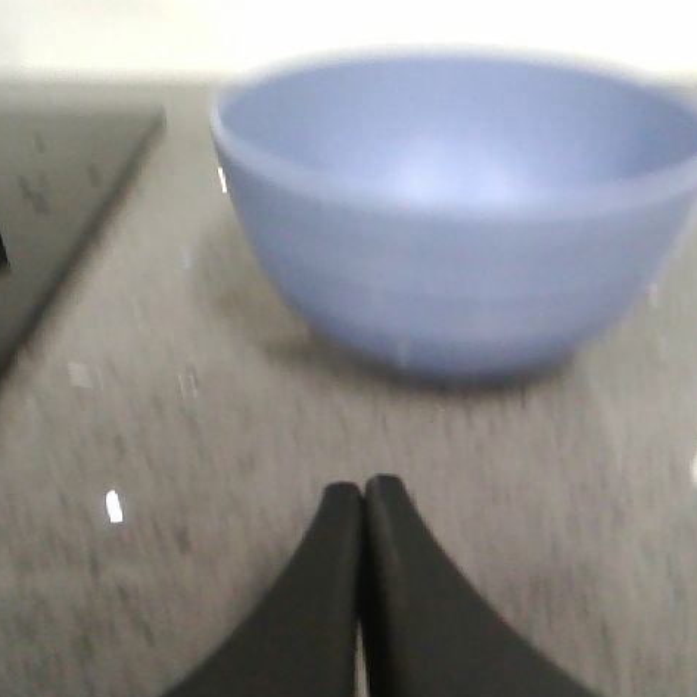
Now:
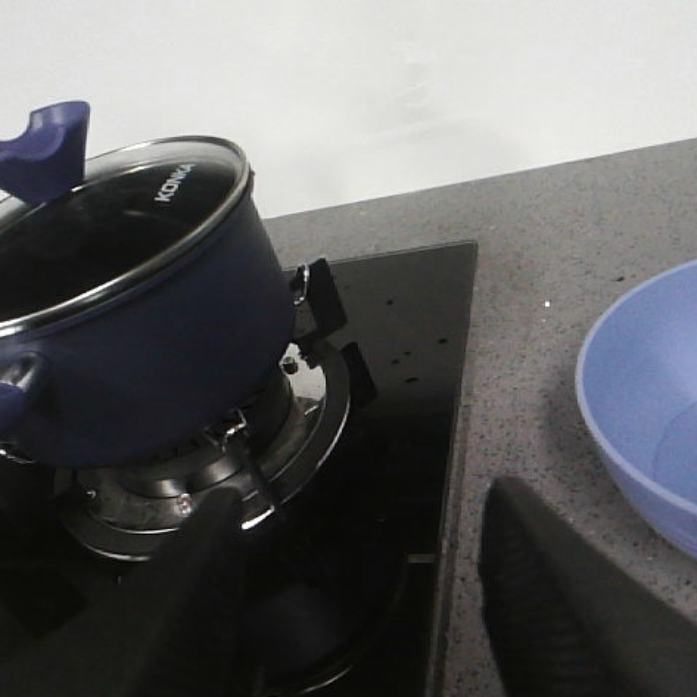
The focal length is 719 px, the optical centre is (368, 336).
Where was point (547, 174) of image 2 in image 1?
hidden
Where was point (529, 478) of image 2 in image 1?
[162, 303]
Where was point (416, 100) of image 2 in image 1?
out of view
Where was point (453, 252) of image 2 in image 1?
[135, 120]
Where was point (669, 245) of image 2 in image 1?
hidden
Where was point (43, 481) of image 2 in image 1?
out of view
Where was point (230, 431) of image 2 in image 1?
out of view
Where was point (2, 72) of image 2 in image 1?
out of view
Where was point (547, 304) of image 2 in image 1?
hidden
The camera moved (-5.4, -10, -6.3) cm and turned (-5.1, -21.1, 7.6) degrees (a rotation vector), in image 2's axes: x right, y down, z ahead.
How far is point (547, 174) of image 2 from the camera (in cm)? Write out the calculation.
Same point in image 1: hidden, so can't triangulate
Estimated depth ≈ 56.7 cm
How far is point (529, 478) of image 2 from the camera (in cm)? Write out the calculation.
Same point in image 1: (162, 303)
Lens distortion: small
Corrected for the turn = (162, 303) rotated by (5.1, 21.1, -7.6) degrees = (425, 250)
Disparity in y = 250 − 478 = -228 px
Pixels from centre = 250 − 336 = -86 px
Depth = (focal length × move down − pixels from centre × move ahead) ÷ disparity = (719 × (-10) − (-86) × (-6.3)) ÷ (-228) = (-7190 − 541.8) ÷ (-228) = -7731.8 ÷ (-228) = 33.9 cm
